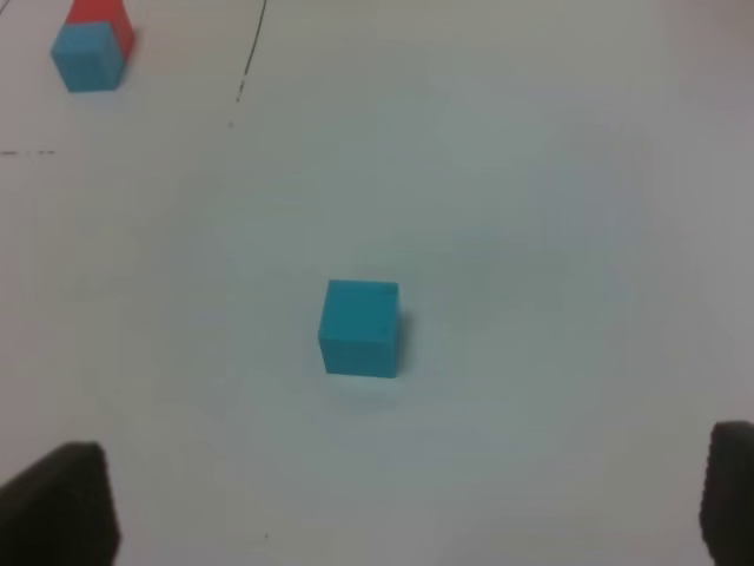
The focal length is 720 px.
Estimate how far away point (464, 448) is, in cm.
38.1
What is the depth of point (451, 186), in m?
0.51
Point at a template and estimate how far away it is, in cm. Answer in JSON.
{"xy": [88, 46], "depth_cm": 55.4}
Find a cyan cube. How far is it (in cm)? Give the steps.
Position in the image: (359, 327)
Endpoints: (357, 375), (360, 281)
Apparent size = √((360 - 357)² + (375 - 281)²) = 94 px
Actual size ≈ 5.4 cm
Depth = focal length · actual size / apparent size = 720 · 5.4 / 94 = 41.4 cm
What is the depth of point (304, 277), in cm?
45.8
